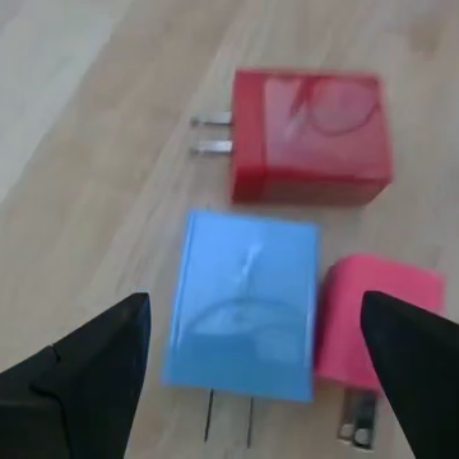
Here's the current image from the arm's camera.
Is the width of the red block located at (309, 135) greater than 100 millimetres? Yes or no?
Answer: No.
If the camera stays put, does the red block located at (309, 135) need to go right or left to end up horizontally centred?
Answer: left
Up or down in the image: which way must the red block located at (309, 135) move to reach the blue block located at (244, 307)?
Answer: down
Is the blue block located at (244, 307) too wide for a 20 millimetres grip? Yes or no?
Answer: Yes.
